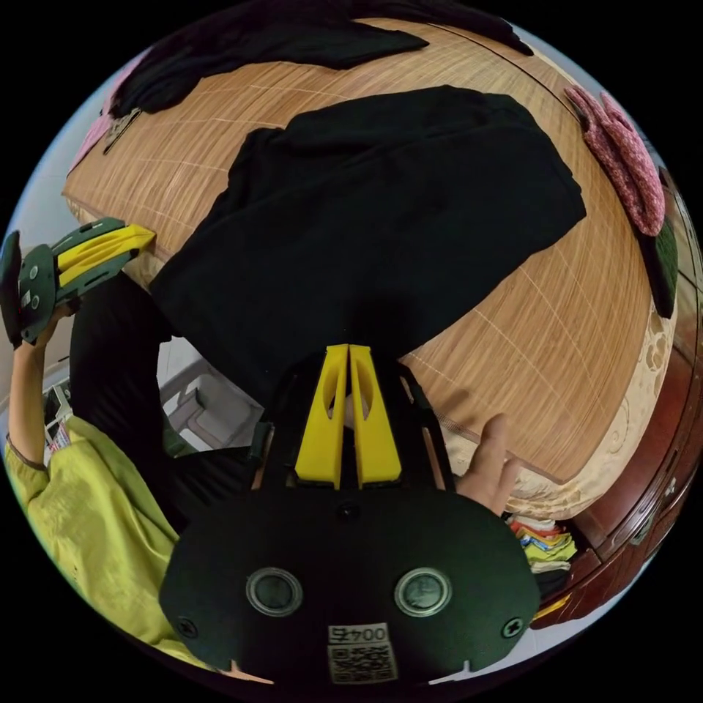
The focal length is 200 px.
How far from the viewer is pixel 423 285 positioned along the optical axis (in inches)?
6.55

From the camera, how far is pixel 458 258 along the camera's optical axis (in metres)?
0.16

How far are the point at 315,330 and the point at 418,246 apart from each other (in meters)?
0.12

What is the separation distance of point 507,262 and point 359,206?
0.15m

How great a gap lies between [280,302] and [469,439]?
27.1 centimetres

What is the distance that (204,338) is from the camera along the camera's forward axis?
0.18m

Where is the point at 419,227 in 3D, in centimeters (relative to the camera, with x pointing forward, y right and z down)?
(15.1, 5.9, -11.3)

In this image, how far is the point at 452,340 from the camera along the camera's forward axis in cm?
19.2

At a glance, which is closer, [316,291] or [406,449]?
[406,449]

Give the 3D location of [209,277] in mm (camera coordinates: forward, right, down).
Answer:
(153, -130, -73)

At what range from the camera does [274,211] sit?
13.9 centimetres

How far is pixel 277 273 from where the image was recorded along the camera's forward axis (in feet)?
0.53

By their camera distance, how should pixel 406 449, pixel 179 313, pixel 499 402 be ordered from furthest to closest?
1. pixel 499 402
2. pixel 179 313
3. pixel 406 449

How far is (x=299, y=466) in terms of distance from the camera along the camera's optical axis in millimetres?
61

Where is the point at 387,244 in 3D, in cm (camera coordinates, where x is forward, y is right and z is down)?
(15.5, 3.0, -9.5)

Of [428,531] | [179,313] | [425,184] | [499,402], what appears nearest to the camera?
[428,531]

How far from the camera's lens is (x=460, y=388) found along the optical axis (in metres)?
0.21

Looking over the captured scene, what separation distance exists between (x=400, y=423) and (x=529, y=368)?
0.24 metres

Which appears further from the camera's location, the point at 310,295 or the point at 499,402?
the point at 499,402

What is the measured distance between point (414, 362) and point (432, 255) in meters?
0.10

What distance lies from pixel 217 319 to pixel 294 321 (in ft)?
0.26

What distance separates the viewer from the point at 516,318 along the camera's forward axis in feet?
0.60

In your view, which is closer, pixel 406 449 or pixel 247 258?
pixel 406 449
